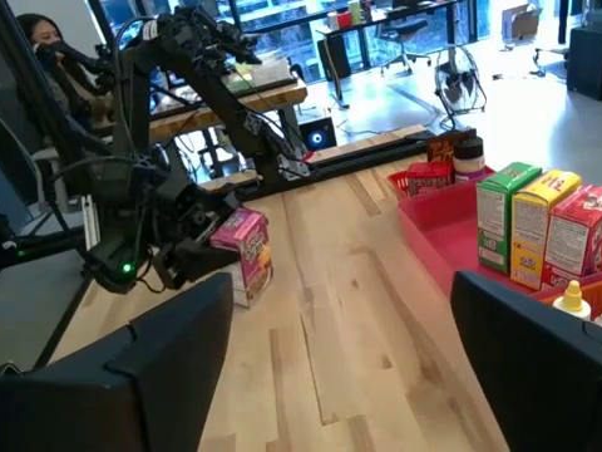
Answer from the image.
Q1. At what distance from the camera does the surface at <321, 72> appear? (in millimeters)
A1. 4347 mm from the camera.

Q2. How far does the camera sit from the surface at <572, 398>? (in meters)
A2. Roughly 0.065 m.

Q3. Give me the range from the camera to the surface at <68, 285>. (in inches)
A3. The camera is 97.8 in from the surface at <68, 285>.

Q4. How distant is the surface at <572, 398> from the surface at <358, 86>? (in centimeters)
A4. Around 488.7 cm, point to point.

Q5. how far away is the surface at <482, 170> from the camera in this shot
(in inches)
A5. Estimated at 24.4 in.

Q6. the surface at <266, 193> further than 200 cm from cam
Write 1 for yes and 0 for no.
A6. 0

